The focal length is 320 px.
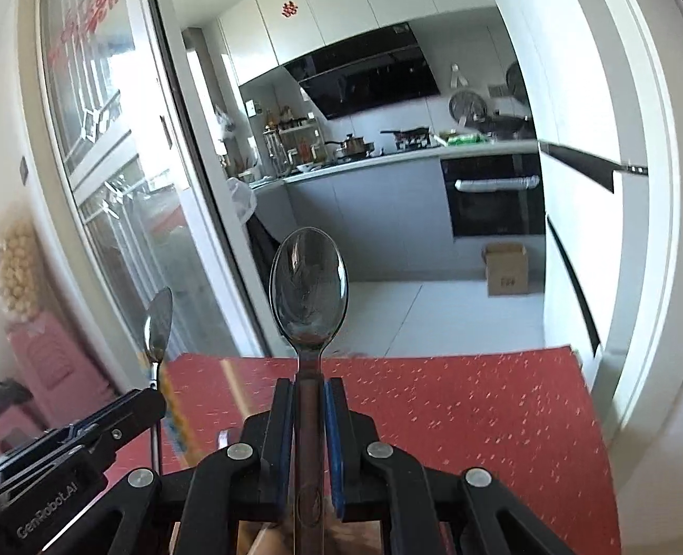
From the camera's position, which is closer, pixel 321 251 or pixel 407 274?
pixel 321 251

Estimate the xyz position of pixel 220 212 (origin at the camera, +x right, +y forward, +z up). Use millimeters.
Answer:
(-205, 525, 114)

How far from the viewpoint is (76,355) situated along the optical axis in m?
1.04

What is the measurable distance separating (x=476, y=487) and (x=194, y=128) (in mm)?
579

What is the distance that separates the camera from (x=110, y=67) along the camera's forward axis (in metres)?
0.45

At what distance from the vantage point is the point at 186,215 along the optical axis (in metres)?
0.52

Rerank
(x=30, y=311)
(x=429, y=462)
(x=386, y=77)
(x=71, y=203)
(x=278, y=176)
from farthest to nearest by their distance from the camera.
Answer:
(x=278, y=176)
(x=386, y=77)
(x=30, y=311)
(x=71, y=203)
(x=429, y=462)

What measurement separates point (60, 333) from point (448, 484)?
1531 mm

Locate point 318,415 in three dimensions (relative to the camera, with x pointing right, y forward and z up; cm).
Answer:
(-0.7, 10.4, -4.7)

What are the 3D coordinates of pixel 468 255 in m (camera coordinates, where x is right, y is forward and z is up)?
(0.731, 1.758, 0.138)

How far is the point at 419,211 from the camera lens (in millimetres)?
1778

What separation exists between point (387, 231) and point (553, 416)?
66.36 inches

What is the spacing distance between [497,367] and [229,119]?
2.42 meters

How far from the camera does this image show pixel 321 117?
7.383ft

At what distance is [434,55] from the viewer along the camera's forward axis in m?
1.71

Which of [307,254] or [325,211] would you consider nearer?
[307,254]

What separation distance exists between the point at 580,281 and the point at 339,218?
5.227 ft

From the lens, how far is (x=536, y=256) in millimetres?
1552

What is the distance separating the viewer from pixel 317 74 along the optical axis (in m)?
1.89

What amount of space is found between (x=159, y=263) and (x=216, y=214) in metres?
0.30

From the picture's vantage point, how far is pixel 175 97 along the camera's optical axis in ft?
1.43

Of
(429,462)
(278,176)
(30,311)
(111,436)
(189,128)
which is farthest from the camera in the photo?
(278,176)

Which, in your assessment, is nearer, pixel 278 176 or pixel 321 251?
pixel 321 251
